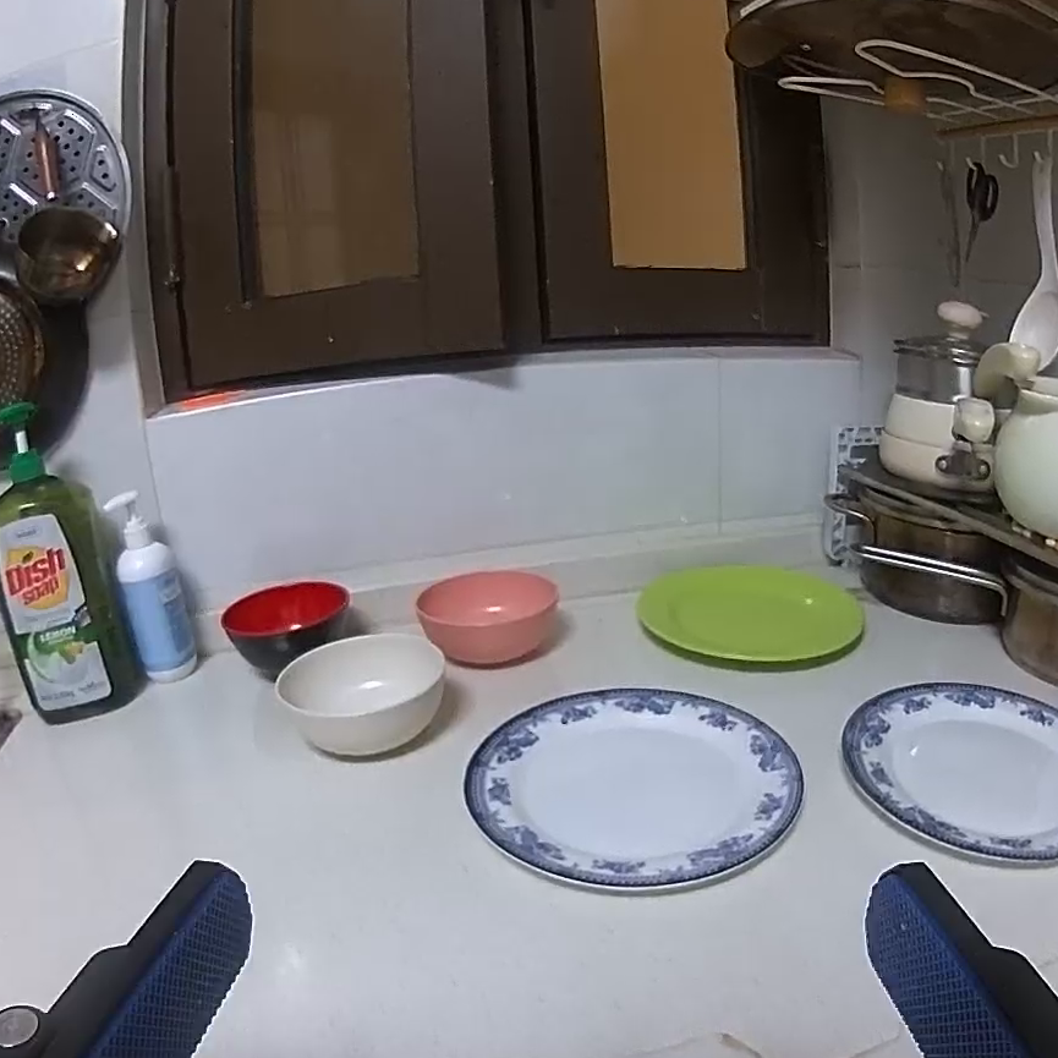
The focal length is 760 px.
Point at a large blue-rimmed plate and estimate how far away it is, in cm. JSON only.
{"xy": [631, 791], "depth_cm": 48.6}
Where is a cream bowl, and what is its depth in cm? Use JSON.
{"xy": [360, 680], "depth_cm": 59.6}
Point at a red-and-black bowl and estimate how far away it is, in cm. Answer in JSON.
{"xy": [291, 631], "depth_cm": 60.4}
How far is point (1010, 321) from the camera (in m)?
0.616
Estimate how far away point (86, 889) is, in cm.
40.0
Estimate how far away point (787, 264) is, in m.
0.778
